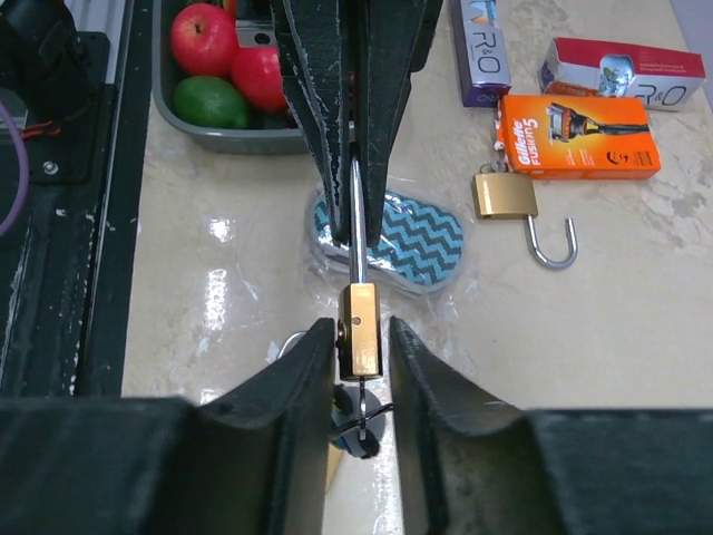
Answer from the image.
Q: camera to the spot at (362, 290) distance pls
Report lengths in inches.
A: 5.1 in, roughly.
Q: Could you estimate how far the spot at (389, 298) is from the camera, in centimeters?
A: I'd say 44.8 cm.
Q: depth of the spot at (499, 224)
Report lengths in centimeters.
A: Estimated at 48.4 cm.
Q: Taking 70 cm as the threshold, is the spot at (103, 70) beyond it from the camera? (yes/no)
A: No.
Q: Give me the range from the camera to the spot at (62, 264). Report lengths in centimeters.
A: 42.8 cm from the camera.
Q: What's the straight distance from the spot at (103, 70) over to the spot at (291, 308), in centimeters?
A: Best guess: 35.7 cm.
